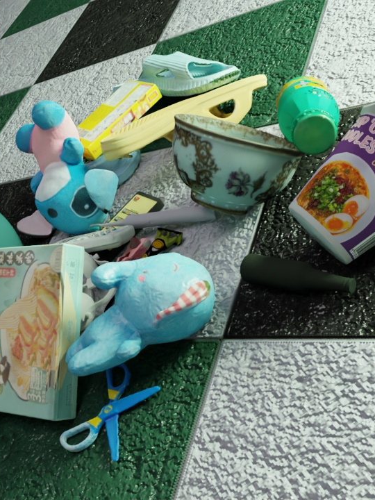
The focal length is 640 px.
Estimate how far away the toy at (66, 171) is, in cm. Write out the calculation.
Opposite edges: (49, 100), (49, 235)
True span across the view ≈ 19.7 cm
Apparent span = 235 - 100 = 135 px
Depth = focal length · true span / apparent span = 640 · 19.7 / 135 = 93.4 cm
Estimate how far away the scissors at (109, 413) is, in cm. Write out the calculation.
Opposite edges: (125, 364), (69, 451)
True span across the view ≈ 11.0 cm
Apparent span = √((125 - 69)² + (451 - 364)²) = 103 px
Depth = focal length · true span / apparent span = 640 · 11.0 / 103 = 68.3 cm
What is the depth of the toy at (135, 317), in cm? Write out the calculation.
Opposite edges: (65, 356), (215, 296)
True span across the view ≈ 17.3 cm
Apparent span = √((215 - 65)² + (356 - 296)²) = 162 px
Depth = focal length · true span / apparent span = 640 · 17.3 / 162 = 68.3 cm
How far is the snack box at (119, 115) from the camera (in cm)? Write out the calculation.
Opposite edges: (83, 156), (157, 86)
True span across the view ≈ 15.7 cm
Apparent span = √((157 - 83)² + (156 - 86)²) = 102 px
Depth = focal length · true span / apparent span = 640 · 15.7 / 102 = 98.5 cm
